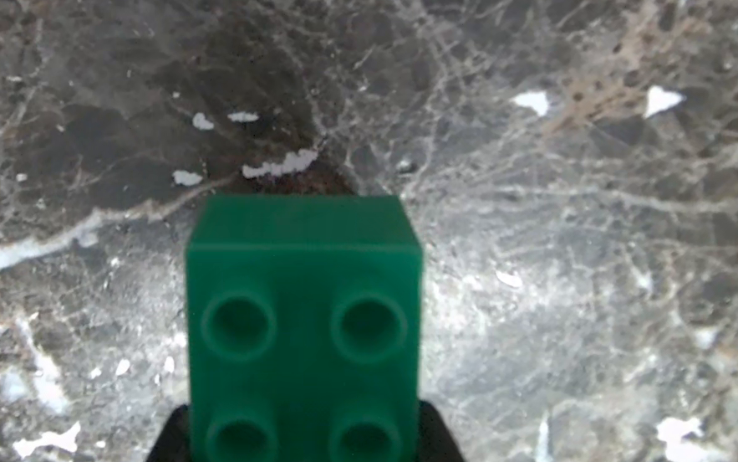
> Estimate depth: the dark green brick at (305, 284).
About 7.5 cm
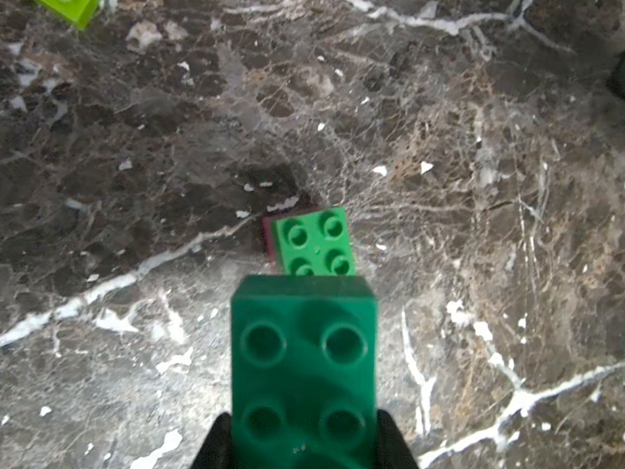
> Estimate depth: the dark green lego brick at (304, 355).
About 7.7 cm
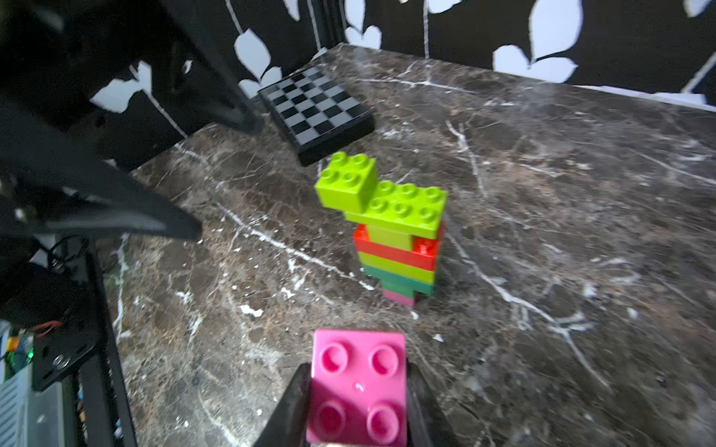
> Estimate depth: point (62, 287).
About 33.4 cm
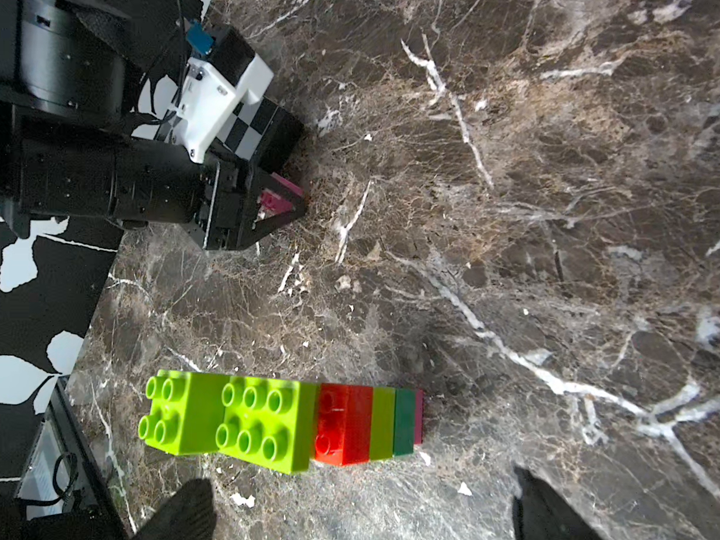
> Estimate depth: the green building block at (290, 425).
About 15.2 cm
